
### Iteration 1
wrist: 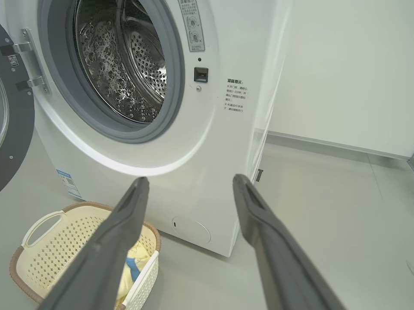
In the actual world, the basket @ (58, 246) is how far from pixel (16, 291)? 14.2 cm.

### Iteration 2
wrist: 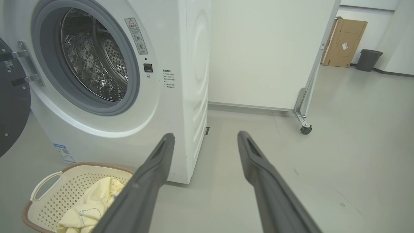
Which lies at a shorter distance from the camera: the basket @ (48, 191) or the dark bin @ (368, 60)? The basket.

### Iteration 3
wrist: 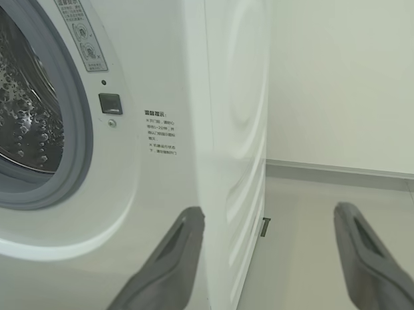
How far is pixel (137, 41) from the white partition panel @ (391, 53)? 72.0 cm.

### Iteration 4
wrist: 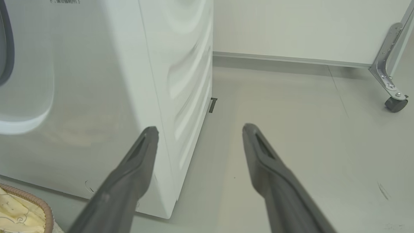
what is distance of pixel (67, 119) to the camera 25.1 cm.
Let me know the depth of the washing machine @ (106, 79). 19.2 cm.
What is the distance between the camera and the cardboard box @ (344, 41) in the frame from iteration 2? 230.5 cm.
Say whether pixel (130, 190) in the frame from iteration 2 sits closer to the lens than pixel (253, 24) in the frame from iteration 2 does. Yes.
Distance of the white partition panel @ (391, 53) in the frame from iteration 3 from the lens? 77.3 cm.
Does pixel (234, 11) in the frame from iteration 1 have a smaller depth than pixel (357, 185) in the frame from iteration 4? Yes.
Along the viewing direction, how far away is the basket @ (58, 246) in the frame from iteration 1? 48.0 cm.
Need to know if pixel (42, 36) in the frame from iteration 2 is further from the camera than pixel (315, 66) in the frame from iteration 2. No.
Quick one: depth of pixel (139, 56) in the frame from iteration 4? 20.2 cm.
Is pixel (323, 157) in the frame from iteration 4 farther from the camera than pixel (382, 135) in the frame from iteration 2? No.
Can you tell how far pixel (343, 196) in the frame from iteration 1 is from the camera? 76.4 cm.
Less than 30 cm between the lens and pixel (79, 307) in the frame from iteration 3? No.
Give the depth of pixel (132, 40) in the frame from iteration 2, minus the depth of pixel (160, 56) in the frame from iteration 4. 11.6 cm.
